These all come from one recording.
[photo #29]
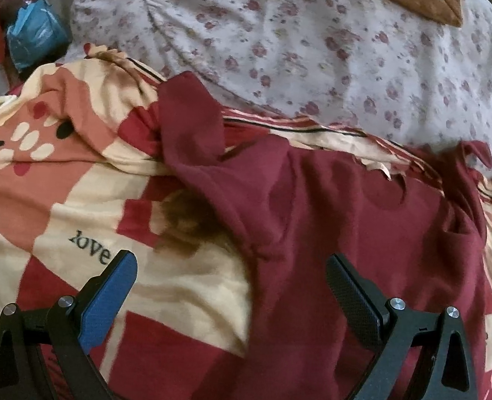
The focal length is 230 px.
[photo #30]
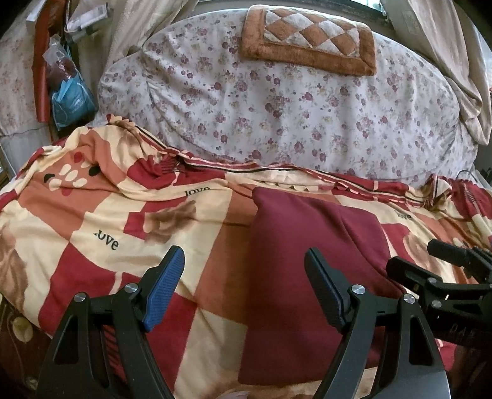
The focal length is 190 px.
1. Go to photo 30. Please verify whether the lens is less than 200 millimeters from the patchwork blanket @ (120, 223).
Nope
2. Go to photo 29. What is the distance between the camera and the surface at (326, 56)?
~335 millimeters
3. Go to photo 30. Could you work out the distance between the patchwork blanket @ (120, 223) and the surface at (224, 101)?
~408 millimeters
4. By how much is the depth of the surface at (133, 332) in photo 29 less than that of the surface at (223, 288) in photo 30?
63 millimeters
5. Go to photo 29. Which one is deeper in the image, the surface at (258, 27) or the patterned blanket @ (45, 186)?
The surface at (258, 27)
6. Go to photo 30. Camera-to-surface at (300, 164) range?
~482 millimeters
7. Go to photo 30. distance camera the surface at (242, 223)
~327 millimeters
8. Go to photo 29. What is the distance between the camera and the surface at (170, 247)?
~225 millimeters
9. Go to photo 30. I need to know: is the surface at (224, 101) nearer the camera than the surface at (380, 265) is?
Nope
